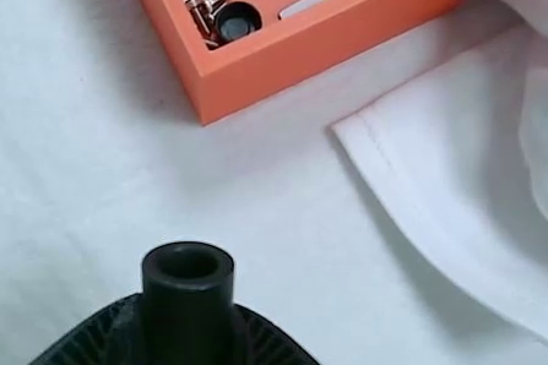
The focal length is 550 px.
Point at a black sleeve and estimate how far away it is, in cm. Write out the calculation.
Pixel: (189, 319)
Opposite edges: (144, 332), (235, 332)
Size in the image = 235 − 144 = 91 px
Physical size ≈ 2.1 cm
Distance from the camera = focal length × physical size / size in the image = 550 × 2.1 / 91 = 12.7 cm
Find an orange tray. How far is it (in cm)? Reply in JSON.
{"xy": [292, 54], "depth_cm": 16.1}
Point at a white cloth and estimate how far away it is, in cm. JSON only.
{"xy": [488, 201], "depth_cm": 18.8}
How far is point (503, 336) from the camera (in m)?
0.187
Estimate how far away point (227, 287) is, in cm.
12.1
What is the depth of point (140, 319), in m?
0.125
